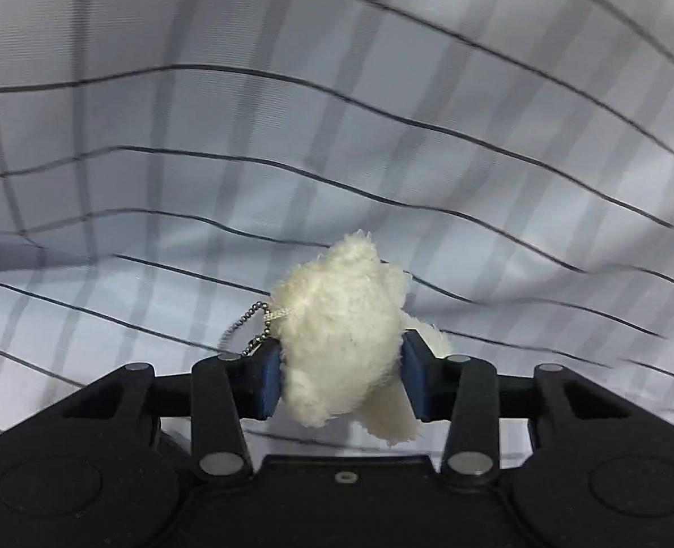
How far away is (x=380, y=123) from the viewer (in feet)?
0.632

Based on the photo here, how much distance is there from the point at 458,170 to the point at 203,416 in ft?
0.584

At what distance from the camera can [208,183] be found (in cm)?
21.6

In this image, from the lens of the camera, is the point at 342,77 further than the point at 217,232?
No

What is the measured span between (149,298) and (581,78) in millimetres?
251

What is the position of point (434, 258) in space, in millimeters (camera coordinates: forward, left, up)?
(242, -57, 9)

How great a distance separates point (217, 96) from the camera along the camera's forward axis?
0.177 m

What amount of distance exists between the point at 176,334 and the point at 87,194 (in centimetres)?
9.1

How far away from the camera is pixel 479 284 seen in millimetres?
254

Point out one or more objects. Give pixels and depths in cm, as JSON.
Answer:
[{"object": "fluffy white plush toy", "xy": [344, 342], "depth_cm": 13.5}, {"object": "checked cloth", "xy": [286, 98], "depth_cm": 18.3}]

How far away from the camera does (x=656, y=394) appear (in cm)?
26.3

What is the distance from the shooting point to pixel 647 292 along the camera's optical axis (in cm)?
23.9

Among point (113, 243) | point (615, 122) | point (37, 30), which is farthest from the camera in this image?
point (113, 243)

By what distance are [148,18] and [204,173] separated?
3.62 inches

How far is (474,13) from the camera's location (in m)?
0.150

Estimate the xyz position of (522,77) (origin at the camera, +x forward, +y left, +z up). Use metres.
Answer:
(0.172, -0.089, 0.092)

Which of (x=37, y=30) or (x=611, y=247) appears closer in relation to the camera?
(x=37, y=30)

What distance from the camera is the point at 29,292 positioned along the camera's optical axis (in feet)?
0.602
